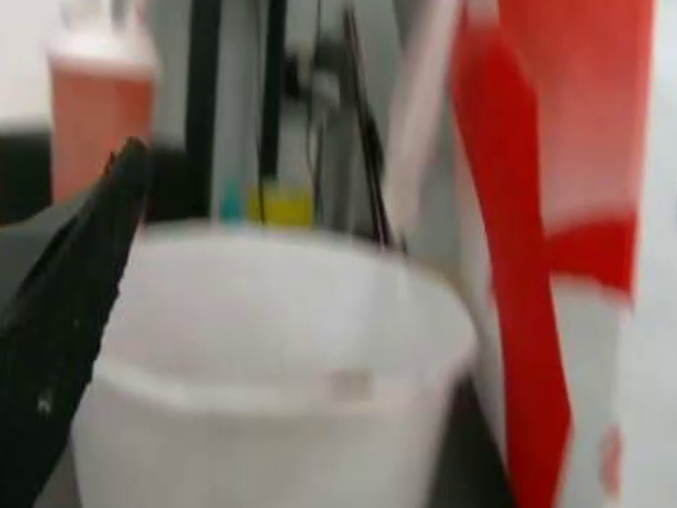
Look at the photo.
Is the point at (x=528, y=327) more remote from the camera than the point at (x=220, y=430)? Yes.
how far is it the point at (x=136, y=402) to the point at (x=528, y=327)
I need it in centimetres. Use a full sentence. As the crow flies, the point at (x=136, y=402) to the point at (x=528, y=327) is 21.0cm.
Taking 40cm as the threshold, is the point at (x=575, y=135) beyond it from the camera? No.
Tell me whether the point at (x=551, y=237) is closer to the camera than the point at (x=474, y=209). Yes.
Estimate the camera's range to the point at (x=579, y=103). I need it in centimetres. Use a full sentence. The distance from the camera to the point at (x=579, y=103) is 31.1cm.
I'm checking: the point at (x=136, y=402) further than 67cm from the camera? No.
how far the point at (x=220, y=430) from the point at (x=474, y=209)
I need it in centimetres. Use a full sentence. Going straight from the point at (x=220, y=430) to the point at (x=474, y=209) covers 19.1cm.
